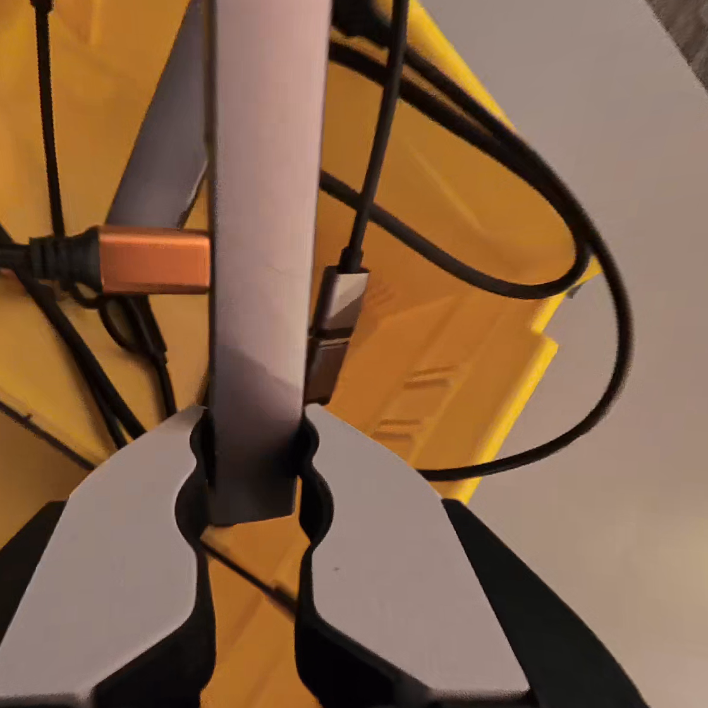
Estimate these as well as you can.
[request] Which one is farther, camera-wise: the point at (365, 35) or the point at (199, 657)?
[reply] The point at (365, 35).
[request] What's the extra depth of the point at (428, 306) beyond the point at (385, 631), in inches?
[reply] Approx. 6.2 inches.
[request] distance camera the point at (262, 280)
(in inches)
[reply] Approx. 4.2 inches.
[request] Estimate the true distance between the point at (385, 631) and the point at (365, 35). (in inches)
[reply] Approx. 5.8 inches.
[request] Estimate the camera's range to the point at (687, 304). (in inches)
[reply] Approx. 15.0 inches.
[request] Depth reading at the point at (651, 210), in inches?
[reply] Approx. 14.6 inches.
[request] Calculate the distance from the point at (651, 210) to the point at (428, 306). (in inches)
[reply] Approx. 8.5 inches.
